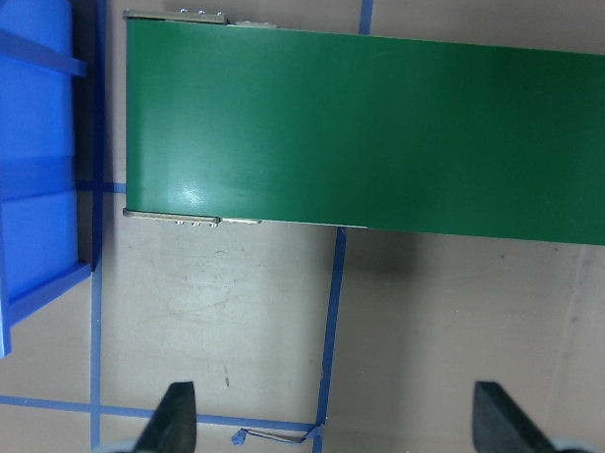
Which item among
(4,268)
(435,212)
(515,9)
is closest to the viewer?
(4,268)

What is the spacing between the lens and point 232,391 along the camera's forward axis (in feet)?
1.572

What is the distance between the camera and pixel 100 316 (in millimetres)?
465

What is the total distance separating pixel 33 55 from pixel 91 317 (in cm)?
25.5

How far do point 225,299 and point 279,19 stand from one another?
27.2cm

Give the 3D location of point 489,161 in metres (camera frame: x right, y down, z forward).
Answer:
(0.150, -0.052, 0.366)

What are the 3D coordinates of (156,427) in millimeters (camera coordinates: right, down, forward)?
(-37, 52, 116)

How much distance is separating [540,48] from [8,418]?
0.652 metres

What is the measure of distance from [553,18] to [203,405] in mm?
508

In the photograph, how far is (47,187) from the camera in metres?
0.385

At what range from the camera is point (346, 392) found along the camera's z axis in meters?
0.478

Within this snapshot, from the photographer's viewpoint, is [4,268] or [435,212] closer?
[4,268]

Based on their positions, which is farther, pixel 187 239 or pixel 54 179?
pixel 187 239

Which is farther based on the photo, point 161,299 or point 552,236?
point 161,299

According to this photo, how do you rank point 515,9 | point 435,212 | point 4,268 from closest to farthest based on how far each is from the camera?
point 4,268 < point 435,212 < point 515,9

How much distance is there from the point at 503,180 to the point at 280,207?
0.182 meters

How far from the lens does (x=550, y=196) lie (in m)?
0.370

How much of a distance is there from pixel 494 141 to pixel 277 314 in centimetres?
25.8

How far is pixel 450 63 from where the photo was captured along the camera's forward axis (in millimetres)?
352

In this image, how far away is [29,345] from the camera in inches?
18.54

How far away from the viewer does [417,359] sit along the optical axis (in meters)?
0.471

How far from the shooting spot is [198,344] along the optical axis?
47.0cm

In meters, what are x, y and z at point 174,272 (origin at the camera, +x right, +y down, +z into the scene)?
(-0.128, 0.046, 0.456)
